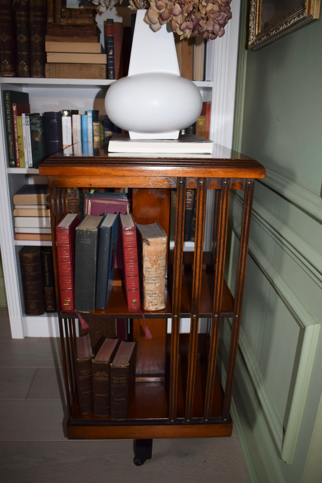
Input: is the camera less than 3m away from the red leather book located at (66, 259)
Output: yes
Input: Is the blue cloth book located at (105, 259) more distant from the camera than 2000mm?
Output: no
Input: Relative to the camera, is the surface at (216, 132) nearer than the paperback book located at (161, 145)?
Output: no
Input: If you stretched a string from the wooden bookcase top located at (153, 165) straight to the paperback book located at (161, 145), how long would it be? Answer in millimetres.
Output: 71mm
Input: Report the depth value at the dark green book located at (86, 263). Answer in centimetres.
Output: 111.8cm
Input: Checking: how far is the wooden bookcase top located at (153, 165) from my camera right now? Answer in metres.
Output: 1.044m
